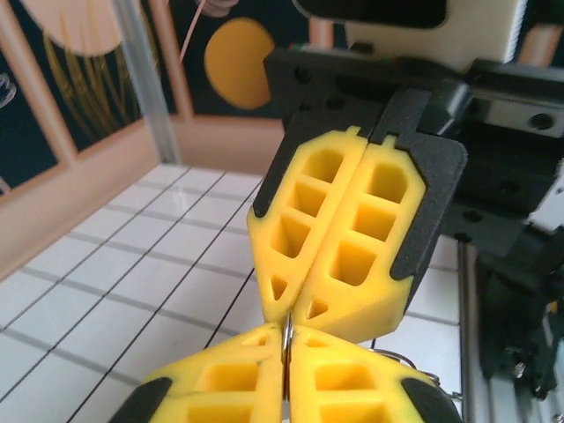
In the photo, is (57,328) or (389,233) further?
(57,328)

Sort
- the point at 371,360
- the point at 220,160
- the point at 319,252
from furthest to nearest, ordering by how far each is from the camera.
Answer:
the point at 220,160 → the point at 319,252 → the point at 371,360

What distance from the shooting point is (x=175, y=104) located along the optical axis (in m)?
0.856

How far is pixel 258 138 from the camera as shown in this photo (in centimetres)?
82.3

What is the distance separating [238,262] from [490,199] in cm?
47.9

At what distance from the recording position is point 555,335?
413 mm

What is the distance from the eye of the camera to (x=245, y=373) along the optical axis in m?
0.073

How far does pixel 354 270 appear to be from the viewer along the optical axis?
99 millimetres

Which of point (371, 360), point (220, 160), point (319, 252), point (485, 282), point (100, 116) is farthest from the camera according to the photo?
point (220, 160)

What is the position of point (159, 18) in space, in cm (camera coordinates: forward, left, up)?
(74.4, 26.1, 42.1)

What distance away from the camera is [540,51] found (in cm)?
50.5

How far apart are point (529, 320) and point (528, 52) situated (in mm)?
385

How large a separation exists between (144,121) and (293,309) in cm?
88.7

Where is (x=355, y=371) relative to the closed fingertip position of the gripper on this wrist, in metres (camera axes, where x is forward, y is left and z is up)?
(-0.022, -0.014, 0.001)

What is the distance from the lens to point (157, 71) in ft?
2.689

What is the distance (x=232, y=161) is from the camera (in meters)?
0.887

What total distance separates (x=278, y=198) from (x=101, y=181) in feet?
2.572

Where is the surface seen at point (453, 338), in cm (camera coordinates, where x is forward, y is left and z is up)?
(42.7, -21.4, -15.5)

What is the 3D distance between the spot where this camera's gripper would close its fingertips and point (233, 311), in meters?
0.416

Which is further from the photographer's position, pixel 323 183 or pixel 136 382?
pixel 136 382

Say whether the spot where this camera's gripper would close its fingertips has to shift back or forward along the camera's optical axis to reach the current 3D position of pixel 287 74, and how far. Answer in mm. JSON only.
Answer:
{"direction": "forward", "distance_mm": 30}

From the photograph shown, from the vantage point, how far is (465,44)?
10.0cm

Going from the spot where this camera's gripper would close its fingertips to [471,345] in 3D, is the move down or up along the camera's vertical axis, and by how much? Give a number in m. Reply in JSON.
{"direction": "down", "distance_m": 0.125}

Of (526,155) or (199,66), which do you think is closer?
(526,155)

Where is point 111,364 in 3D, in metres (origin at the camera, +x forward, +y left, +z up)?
(0.437, 0.214, -0.191)

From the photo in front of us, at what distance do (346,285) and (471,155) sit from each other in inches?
2.54
